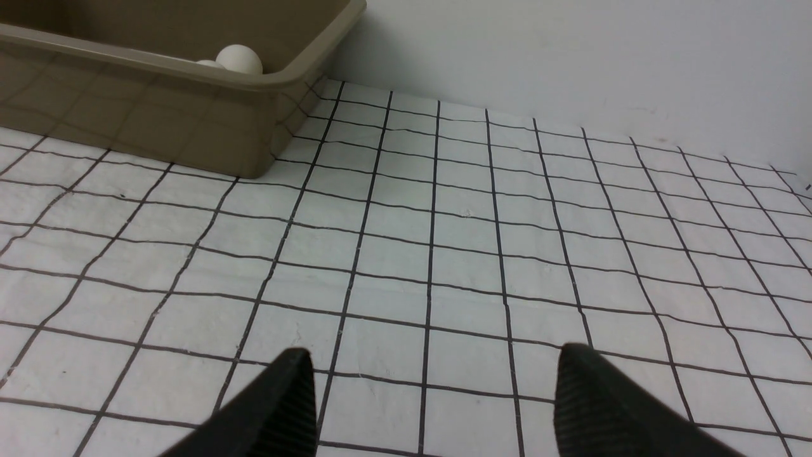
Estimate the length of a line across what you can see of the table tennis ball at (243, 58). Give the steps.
Real size ≈ 3.6 cm
Endpoints: (218, 54), (260, 62)
Apparent size = √((260 − 218)² + (62 − 54)²) = 43 px
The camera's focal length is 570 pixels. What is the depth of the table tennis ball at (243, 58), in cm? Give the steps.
Distance = focal length × real size / apparent size = 570 × 3.6 / 43 = 47.7 cm
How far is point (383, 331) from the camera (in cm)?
32.1
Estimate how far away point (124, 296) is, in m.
0.312
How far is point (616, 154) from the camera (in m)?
0.544
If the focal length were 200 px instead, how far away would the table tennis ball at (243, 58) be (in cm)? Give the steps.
Distance = focal length × real size / apparent size = 200 × 3.6 / 43 = 16.7 cm
